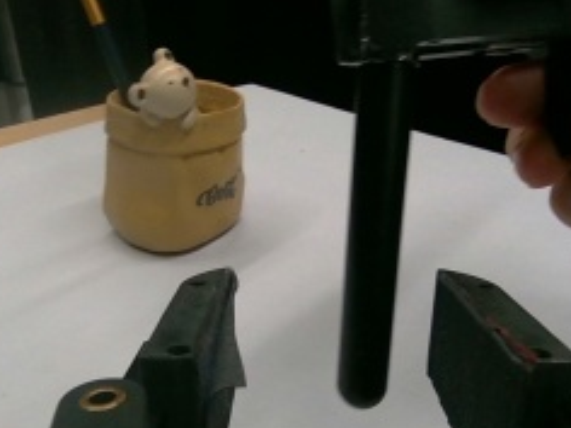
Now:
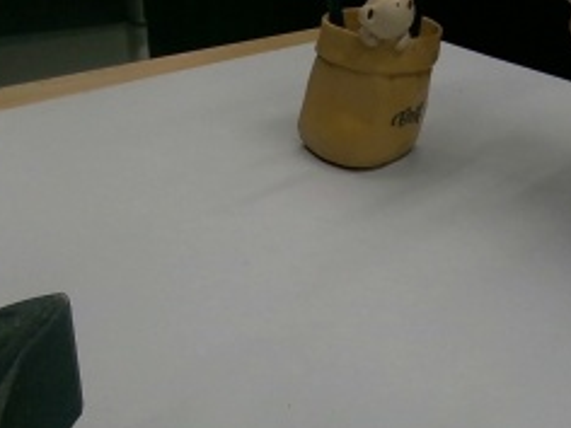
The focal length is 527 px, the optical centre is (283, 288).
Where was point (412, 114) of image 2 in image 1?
[222, 191]
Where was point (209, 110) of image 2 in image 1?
[19, 193]
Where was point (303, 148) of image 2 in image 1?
[114, 234]
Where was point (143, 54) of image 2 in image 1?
[26, 114]
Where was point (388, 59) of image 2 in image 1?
[177, 138]
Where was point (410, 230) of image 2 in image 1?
hidden
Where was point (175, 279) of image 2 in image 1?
out of view
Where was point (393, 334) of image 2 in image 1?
out of view
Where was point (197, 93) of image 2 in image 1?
[10, 174]
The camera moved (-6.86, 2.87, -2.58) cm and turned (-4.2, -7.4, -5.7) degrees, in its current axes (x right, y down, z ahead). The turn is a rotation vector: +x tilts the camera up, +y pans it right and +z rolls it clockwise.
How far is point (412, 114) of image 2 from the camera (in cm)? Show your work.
In image 1: (222, 191)
Lens distortion: small
Without the rotation = (222, 191) rotated by (4.2, 7.4, 5.7) degrees = (302, 149)
Disparity in x = 302 − 412 = -110 px
Pixels from centre = 302 − 283 = 19 px
Depth = (focal length × move right − pixels from centre × move ahead) ÷ disparity = (527 × (-6.86) − 19 × (-2.58)) ÷ (-110) = (-3615.22 − (-49.02)) ÷ (-110) = -3566.2 ÷ (-110) = 32.4 cm
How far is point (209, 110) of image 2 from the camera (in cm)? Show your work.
In image 1: (19, 193)
Lens distortion: small
Without the rotation = (19, 193) rotated by (4.2, 7.4, 5.7) degrees = (108, 137)
Disparity in x = 108 − 209 = -101 px
Pixels from centre = 108 − 283 = -175 px
Depth = (focal length × move right − pixels from centre × move ahead) ÷ disparity = (527 × (-6.86) − (-175) × (-2.58)) ÷ (-101) = (-3615.22 − 451.5) ÷ (-101) = -4066.72 ÷ (-101) = 40.3 cm
